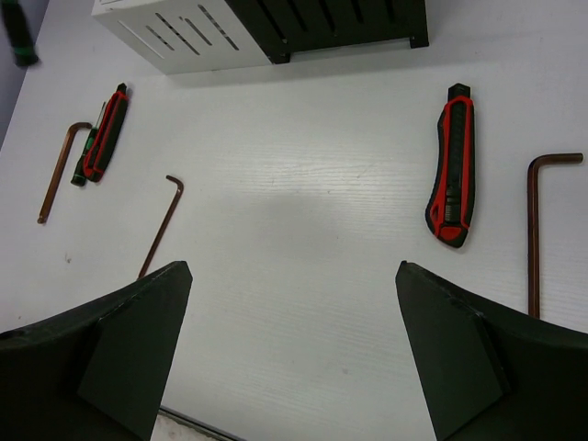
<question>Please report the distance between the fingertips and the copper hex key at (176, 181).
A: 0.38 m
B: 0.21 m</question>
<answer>A</answer>
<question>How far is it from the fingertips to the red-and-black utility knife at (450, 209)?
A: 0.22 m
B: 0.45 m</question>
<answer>A</answer>
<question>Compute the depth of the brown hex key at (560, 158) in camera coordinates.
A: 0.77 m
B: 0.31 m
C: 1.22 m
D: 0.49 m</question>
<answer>B</answer>
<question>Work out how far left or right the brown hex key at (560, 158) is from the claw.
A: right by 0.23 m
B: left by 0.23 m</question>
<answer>A</answer>
